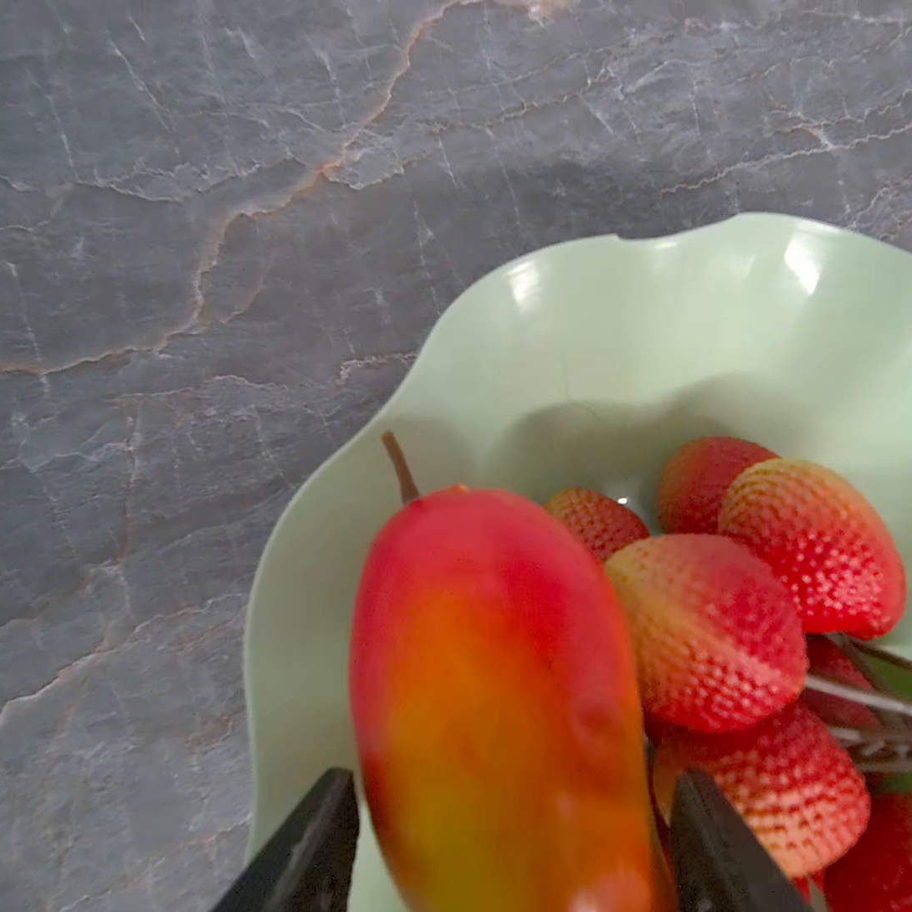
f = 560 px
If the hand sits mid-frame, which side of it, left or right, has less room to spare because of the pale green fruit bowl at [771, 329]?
right
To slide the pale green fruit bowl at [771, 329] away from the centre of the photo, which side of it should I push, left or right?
left
